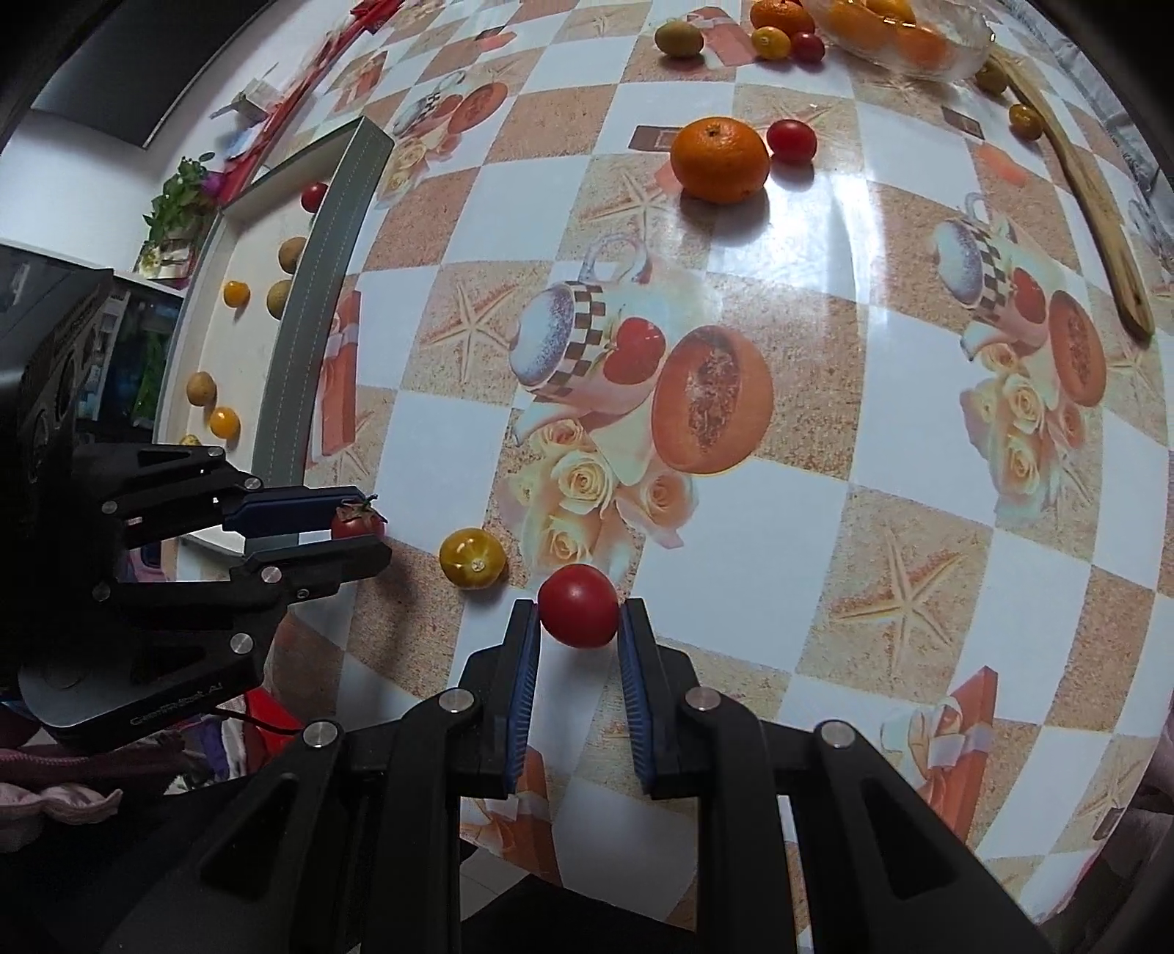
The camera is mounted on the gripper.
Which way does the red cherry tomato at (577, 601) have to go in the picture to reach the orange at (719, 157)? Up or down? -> Up.
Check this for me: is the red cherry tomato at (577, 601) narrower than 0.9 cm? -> No.
